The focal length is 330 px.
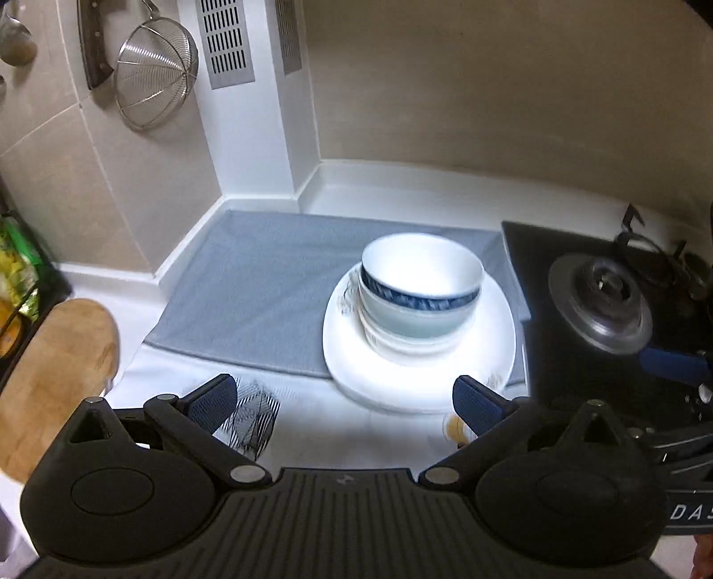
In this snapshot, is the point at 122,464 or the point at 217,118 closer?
the point at 122,464

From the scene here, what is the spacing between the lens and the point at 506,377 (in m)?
0.30

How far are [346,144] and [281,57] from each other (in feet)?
0.83

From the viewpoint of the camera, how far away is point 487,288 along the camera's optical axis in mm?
373

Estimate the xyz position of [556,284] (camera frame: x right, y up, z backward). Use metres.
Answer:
(0.287, 0.018, -0.403)

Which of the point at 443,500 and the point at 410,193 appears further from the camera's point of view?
the point at 410,193

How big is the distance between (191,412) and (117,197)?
0.45m

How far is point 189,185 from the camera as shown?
0.51m

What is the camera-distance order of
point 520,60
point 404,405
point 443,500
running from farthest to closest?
1. point 520,60
2. point 404,405
3. point 443,500

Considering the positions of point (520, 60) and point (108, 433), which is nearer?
point (108, 433)

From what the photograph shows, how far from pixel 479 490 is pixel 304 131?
64.3cm

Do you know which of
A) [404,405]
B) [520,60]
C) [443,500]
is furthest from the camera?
[520,60]

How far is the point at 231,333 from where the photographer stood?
39.1cm

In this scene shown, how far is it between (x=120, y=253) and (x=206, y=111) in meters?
0.29

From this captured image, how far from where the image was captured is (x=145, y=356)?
0.37m

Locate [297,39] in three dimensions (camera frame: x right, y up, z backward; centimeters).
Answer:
(-9.6, 46.4, -46.2)

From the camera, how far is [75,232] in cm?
46.2

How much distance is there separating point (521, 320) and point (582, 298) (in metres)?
0.11

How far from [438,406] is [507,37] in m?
0.60

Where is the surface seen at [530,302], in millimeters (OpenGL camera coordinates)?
(231, -7, -386)

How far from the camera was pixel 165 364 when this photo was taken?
1.177 ft

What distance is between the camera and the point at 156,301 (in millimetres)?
454

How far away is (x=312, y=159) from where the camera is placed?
2.079 feet
